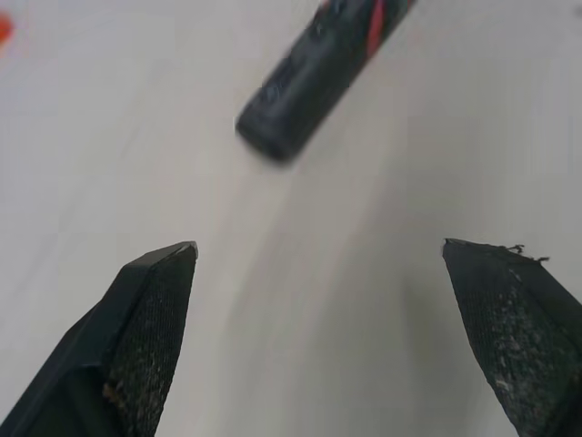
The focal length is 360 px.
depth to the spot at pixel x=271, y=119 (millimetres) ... 175
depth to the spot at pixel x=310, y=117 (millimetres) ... 180
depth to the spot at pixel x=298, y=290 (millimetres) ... 167
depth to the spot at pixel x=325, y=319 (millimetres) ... 157
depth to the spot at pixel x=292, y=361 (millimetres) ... 155
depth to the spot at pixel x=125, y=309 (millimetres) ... 63
